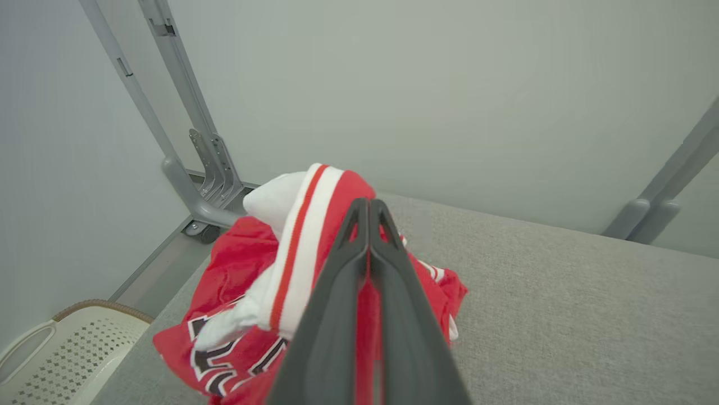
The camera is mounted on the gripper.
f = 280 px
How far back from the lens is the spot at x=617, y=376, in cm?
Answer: 15.8cm
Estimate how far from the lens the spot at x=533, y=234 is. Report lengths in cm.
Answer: 24.0cm
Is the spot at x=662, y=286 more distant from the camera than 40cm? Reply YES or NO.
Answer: NO
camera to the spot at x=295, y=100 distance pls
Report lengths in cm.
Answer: 43.5cm
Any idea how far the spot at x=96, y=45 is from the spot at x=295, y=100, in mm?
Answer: 319mm
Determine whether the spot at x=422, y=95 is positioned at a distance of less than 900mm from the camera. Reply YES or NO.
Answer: YES
